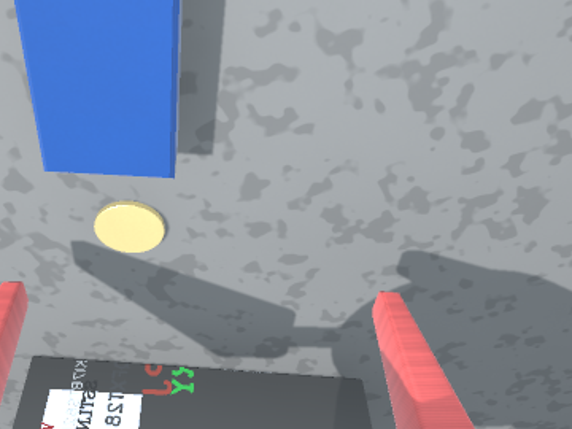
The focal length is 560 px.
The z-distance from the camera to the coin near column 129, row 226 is 14.6cm.
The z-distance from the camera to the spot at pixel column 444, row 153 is 13.9cm.
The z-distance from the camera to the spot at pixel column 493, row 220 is 15.8cm.
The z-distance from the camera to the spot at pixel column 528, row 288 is 18.2cm.
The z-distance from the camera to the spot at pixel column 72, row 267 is 15.9cm.
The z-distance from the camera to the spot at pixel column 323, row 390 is 20.8cm.
